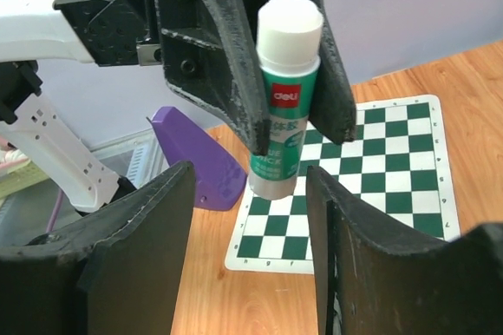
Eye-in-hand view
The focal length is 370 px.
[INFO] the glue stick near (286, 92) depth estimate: 0.109 m
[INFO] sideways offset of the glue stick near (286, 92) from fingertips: 0.012 m right
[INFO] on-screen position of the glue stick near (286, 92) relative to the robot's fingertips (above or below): above
